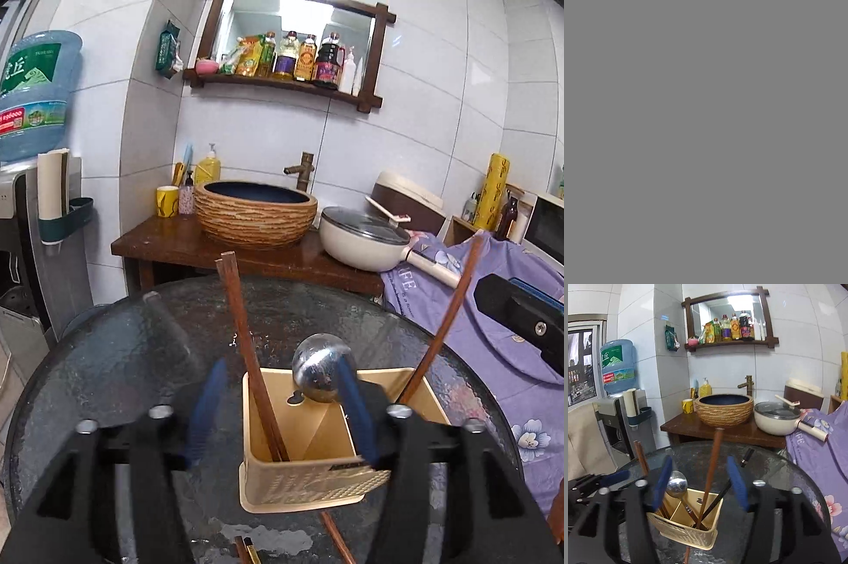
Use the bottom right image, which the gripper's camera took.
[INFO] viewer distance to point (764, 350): 84.1cm.
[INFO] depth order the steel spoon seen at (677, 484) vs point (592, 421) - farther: Point (592, 421).
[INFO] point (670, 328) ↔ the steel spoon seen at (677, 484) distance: 104.5cm.
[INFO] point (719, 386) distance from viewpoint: 110.3cm.
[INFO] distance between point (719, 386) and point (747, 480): 108.2cm.
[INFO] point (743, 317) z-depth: 69.9cm.
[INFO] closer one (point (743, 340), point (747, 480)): Point (747, 480).
